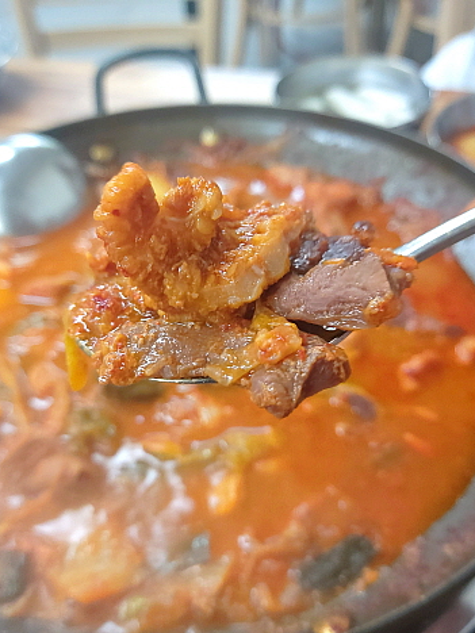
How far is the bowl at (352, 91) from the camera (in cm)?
46.2
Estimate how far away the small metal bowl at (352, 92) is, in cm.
46.2
